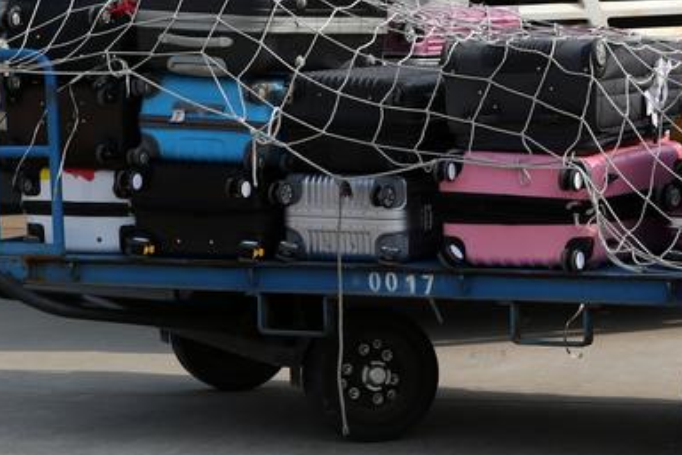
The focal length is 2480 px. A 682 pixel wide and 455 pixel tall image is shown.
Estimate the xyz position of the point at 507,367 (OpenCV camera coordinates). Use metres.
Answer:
(0.65, 0.55, 9.82)

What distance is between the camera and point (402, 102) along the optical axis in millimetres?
7911

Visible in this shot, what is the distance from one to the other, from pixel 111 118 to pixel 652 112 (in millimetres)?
1838

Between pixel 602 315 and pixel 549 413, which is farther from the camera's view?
pixel 602 315

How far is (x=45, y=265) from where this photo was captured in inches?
338

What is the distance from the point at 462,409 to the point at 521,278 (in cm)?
124

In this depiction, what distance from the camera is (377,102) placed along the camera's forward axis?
7920 mm

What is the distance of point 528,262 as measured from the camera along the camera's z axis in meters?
7.75

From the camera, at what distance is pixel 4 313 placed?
1159 centimetres

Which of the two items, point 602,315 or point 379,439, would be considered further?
point 602,315

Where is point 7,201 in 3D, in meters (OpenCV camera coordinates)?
(-1.29, -0.10, 9.60)

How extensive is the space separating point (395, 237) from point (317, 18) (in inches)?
32.9

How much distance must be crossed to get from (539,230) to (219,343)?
56.4 inches

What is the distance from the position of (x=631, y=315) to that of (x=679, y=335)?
560 mm

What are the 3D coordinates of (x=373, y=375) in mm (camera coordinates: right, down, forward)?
(109, 493, 8294)

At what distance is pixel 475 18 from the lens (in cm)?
879

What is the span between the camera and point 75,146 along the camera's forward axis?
27.7 ft

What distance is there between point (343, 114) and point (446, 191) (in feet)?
1.38

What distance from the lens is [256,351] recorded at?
8.62 metres

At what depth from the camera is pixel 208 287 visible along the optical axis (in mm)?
8276
